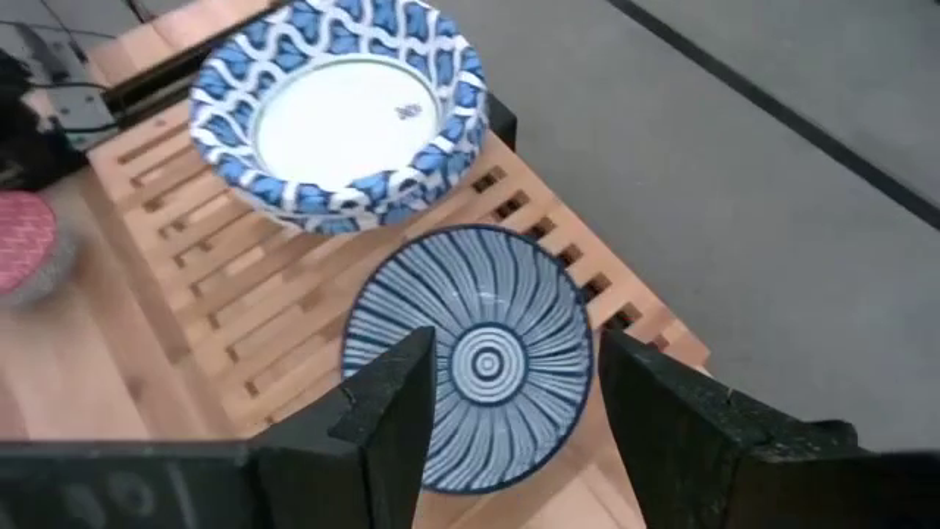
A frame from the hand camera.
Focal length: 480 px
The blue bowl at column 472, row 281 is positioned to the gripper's left.
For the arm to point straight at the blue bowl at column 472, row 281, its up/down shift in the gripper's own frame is 4 cm down.
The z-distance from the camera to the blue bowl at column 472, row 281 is 24 cm.
